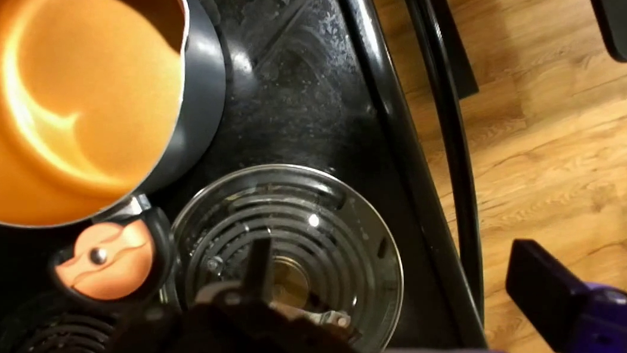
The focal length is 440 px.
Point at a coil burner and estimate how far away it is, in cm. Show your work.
Position in the image: (283, 202)
Endpoints: (175, 221), (402, 277)
Size in pixels = sqrt((402 - 175)^2 + (277 - 221)^2) = 234 px
True size: about 22.6 cm
Distance from the camera = focal length * true size / size in pixels = 440 * 22.6 / 234 = 42.5 cm
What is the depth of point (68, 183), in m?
0.42
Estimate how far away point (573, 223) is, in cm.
134.7
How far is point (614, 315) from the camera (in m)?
0.11
